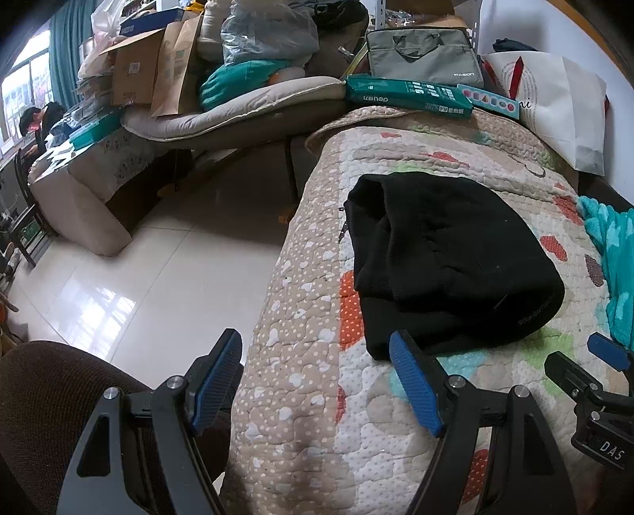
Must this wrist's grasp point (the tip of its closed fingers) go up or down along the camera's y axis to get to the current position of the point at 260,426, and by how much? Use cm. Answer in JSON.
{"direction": "down", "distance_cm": 8.9}

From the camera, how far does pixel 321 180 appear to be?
0.37 m

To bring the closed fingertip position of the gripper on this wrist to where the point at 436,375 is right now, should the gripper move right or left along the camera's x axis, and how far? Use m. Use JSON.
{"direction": "right", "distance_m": 0.044}

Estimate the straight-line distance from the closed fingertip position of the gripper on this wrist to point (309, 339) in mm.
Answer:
66

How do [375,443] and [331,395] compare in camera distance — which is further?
[331,395]

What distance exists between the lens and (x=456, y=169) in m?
0.33

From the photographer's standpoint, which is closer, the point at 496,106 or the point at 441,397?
the point at 441,397

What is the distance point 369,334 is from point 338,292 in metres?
0.06

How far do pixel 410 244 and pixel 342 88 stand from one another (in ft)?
1.68

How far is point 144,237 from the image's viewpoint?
804 millimetres

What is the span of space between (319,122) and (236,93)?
0.23 meters

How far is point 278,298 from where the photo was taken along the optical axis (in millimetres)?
246

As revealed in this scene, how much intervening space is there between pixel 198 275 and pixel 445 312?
68.4 centimetres

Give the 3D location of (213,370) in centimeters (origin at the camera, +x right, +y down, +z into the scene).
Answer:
(-3.8, 3.8, 7.8)

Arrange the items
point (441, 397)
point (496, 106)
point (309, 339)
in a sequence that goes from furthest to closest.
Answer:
1. point (496, 106)
2. point (309, 339)
3. point (441, 397)

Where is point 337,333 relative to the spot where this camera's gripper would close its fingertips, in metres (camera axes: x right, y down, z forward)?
(0.017, 0.018, 0.056)

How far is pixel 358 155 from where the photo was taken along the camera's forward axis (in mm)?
377

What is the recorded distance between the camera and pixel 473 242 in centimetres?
16.3

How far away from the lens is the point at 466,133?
467mm

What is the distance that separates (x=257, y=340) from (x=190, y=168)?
1251 millimetres

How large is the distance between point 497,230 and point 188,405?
0.757ft

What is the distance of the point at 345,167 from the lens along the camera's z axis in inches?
14.07

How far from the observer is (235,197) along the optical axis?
3.084 feet

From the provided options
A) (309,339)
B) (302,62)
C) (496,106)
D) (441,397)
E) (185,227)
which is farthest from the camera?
(185,227)

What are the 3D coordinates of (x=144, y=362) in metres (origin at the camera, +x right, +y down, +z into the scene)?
(-0.446, 0.248, 0.480)

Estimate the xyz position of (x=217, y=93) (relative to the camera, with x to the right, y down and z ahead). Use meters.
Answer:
(-0.248, -0.436, 0.462)

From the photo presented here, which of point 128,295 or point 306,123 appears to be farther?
point 128,295
